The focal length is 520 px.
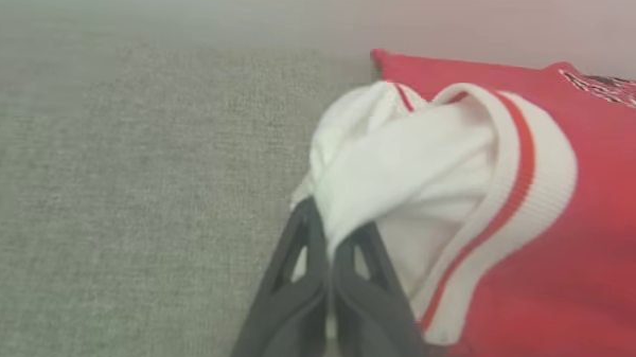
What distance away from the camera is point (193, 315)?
0.163 metres

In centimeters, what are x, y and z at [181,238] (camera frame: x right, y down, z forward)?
(-4.7, 2.1, 18.1)

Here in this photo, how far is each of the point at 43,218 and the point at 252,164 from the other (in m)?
0.075

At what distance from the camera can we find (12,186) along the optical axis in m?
0.186

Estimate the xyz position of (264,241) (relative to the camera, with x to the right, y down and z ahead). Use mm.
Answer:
(-19, 22, 185)

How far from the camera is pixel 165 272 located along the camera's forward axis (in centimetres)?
17.1

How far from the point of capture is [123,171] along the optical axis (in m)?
0.197

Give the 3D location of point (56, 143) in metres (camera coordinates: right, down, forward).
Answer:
(-0.099, -0.013, 0.202)

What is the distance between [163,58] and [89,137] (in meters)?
0.060

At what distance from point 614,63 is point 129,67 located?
15.18 inches

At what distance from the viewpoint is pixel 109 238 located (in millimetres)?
177

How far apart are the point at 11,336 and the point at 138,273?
0.125ft

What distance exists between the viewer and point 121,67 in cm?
23.9

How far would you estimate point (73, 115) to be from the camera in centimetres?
21.3

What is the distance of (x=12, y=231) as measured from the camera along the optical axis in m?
0.174

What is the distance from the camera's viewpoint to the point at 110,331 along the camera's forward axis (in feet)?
0.513
